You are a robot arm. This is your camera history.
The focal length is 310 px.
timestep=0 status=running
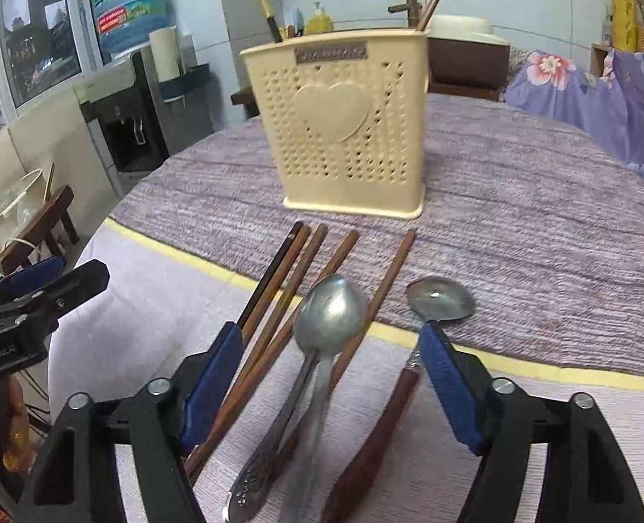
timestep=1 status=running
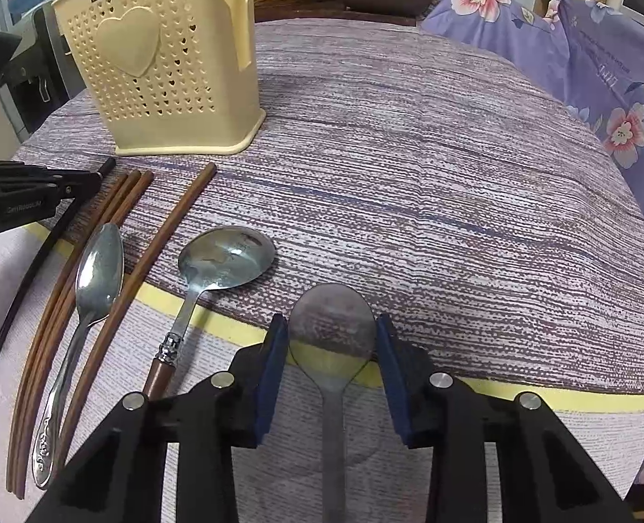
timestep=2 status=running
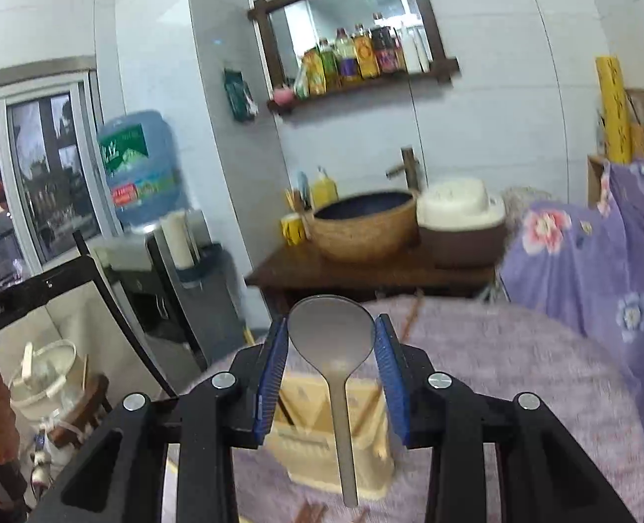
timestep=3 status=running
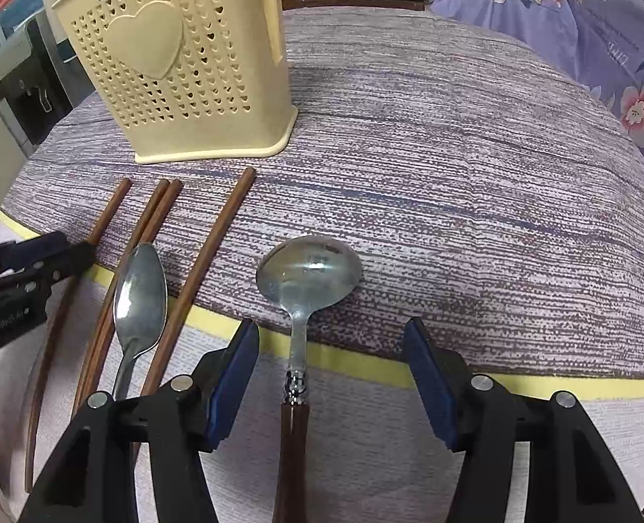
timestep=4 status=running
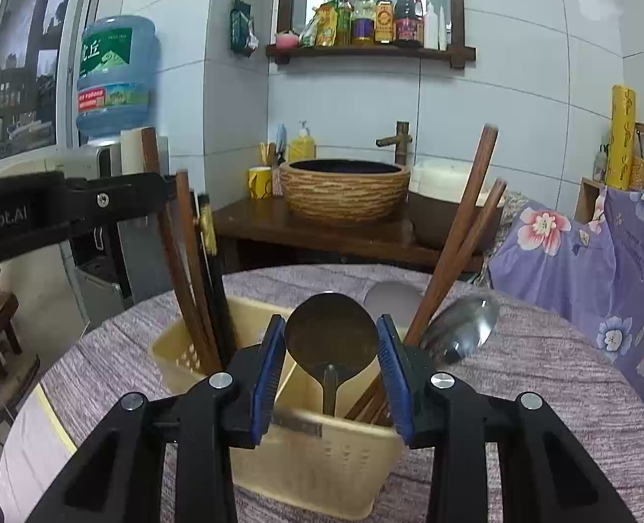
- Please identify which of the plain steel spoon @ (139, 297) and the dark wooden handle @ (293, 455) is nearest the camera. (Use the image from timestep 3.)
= dark wooden handle
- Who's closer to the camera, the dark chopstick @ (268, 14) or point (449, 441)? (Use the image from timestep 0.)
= point (449, 441)
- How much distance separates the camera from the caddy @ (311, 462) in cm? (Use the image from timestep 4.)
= 13.8
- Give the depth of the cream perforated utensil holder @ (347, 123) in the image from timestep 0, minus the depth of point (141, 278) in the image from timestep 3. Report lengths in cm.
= 8.2
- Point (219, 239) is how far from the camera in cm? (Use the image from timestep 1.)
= 14.4
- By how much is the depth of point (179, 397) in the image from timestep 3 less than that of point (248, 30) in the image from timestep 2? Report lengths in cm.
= 94.4
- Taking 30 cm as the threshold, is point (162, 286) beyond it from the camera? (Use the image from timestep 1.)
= No.
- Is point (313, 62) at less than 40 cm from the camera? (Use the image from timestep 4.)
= No.
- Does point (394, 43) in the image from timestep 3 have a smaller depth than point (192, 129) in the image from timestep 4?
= Yes.
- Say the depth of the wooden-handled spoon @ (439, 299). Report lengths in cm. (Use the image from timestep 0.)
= 18.2
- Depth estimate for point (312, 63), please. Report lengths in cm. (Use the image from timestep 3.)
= 26.4
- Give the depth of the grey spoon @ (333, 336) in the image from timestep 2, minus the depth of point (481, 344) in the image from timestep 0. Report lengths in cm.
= -3.5
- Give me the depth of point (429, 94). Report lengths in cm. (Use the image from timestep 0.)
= 53.5
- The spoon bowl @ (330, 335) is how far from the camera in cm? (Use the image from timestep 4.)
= 11.8
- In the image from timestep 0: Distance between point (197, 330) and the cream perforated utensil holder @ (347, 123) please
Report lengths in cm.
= 18.7
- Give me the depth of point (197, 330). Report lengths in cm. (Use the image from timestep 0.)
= 20.2
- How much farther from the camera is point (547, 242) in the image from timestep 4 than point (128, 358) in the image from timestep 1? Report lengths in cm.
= 43.1
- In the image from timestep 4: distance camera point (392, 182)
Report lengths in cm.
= 74.0
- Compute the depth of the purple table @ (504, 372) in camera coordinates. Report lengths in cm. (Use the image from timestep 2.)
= 39.6
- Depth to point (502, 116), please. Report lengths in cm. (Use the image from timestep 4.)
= 85.6
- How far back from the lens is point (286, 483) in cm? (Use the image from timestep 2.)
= 32.8
